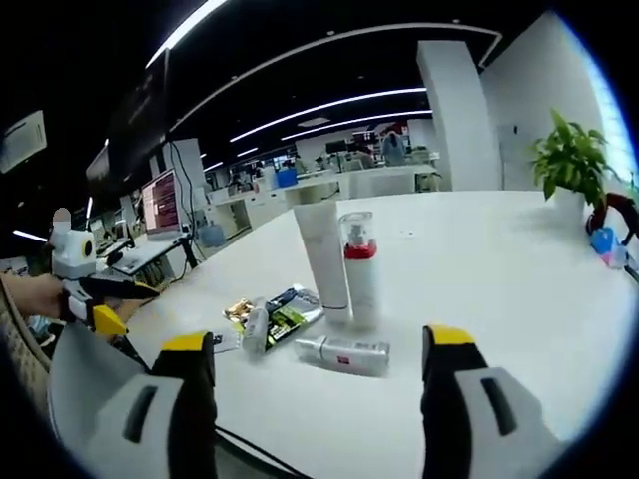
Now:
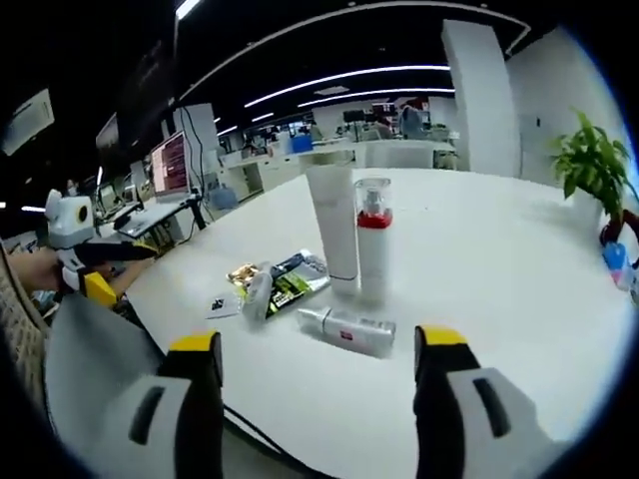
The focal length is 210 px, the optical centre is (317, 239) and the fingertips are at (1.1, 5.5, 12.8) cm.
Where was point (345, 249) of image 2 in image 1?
[335, 281]
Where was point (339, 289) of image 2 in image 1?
[333, 319]
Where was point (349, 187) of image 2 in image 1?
[335, 222]
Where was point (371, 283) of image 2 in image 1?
[362, 311]
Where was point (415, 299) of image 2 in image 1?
[406, 320]
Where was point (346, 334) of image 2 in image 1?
[343, 359]
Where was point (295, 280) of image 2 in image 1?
[289, 314]
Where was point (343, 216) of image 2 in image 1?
[331, 249]
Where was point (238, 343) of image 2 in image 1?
[238, 377]
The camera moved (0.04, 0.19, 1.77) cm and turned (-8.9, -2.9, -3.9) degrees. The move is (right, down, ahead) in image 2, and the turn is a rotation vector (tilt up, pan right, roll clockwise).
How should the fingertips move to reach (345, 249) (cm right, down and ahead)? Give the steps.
Same point in image 1: (335, 281)
Lens distortion: small
Corrected for the turn = (335, 281) rotated by (8.9, 2.9, 3.9) degrees = (344, 249)
Disparity in x = 344 - 345 = -1 px, too small to triangulate
Depth by eye ~ 26.7 cm
Right of the camera ~ 3.7 cm
Down from the camera ~ 1.4 cm
Offset = (right, down, depth) - fingertips = (3.7, 1.4, 26.7) - (1.1, 5.5, 12.8) = (2.6, -4.1, 13.9) cm
Between the fingers? no
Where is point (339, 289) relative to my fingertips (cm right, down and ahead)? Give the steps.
Same point in image 1: (333, 319)
Lens distortion: small
Corrected for the turn = (333, 319) rotated by (8.9, 2.9, 3.9) degrees = (339, 285)
Disparity in y = 285 - 289 = -4 px, too small to triangulate
Depth by eye ~ 30.6 cm
Right of the camera ~ 3.4 cm
Down from the camera ~ 7.6 cm
Offset = (right, down, depth) - fingertips = (3.4, 7.6, 30.6) - (1.1, 5.5, 12.8) = (2.3, 2.1, 17.8) cm
Between the fingers? no
